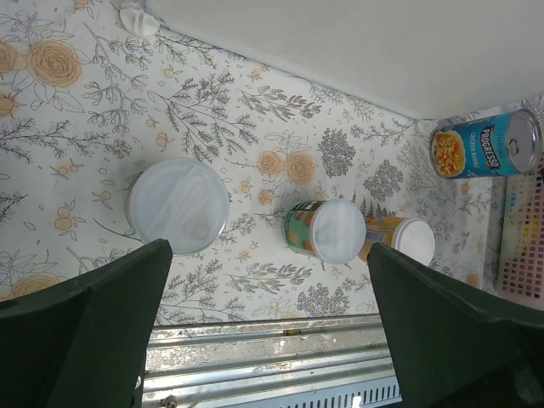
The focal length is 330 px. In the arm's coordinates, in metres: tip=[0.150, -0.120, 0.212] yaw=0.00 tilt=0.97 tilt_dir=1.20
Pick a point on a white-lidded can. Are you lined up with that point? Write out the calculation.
White-lidded can: at (178, 200)
Where the gripper would land if lowered straight down: (196, 232)
Gap right in the picture ≈ -0.014 m
Gap up in the picture ≈ 0.025 m
Picture right, in the arm's axes = (cos(yaw), sin(yaw)) = (cos(0.00), sin(0.00)) = (1.000, 0.000)
Picture up, in the arm's axes = (-sin(yaw), cos(yaw)) = (0.000, 1.000)
Move = gap right × picture right + gap up × picture up = -0.014 × (1.000, 0.000) + 0.025 × (0.000, 1.000) = (-0.014, 0.025) m
New position = tip + move = (0.150, -0.120) + (-0.014, 0.025) = (0.136, -0.095) m
Length of the move = √((-0.014)² + 0.025²) = 0.029 m
Lined up (within 0.02 m)? 0.029 ≥ 0.02, so no
